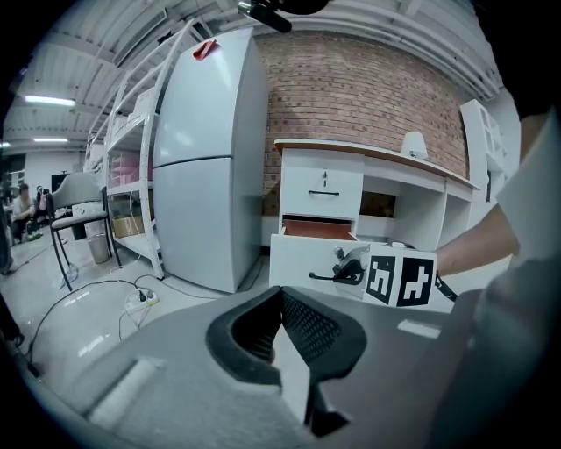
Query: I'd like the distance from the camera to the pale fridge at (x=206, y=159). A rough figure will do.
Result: 0.48 m.
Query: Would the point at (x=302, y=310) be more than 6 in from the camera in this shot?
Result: No.
